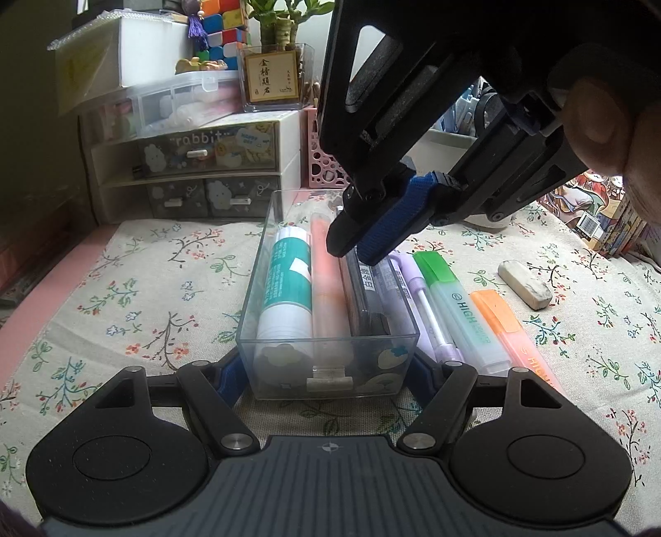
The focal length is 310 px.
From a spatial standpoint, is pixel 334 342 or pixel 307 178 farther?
pixel 307 178

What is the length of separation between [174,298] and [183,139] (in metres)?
0.150

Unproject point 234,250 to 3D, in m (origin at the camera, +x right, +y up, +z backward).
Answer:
(-0.077, 0.023, -0.239)

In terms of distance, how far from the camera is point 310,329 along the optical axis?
13.9cm

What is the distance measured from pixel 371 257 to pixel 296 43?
0.272 m

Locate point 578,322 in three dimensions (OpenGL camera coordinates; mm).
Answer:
(186, -33, -174)

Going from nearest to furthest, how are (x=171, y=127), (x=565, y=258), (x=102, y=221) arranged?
(x=171, y=127) < (x=565, y=258) < (x=102, y=221)

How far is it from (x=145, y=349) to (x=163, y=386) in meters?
0.096

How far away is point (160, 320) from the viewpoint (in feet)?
0.581

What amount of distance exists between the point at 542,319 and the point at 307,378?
17.3 cm

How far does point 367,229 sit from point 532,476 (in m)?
0.101

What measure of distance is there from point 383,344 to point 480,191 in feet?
0.236

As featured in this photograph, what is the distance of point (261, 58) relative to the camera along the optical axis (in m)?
0.260

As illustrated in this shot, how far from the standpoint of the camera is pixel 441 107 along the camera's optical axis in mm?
70

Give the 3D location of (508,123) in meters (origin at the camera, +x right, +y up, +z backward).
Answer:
(0.066, 0.057, -0.088)

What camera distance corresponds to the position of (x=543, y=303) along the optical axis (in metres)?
0.189

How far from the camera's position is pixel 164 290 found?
20.0 cm

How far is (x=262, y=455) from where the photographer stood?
0.053 meters

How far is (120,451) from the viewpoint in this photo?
0.155ft

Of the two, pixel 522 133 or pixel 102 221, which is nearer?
pixel 522 133

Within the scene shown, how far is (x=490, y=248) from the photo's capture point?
0.258 meters

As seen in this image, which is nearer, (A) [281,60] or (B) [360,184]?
(B) [360,184]

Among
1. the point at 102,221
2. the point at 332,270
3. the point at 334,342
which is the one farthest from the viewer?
the point at 102,221
